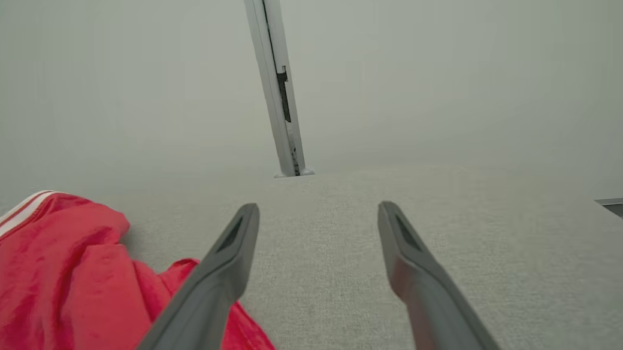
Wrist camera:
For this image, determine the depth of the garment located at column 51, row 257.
245 millimeters
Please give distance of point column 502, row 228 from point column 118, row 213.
422 millimeters
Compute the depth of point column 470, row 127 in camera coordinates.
715 millimeters
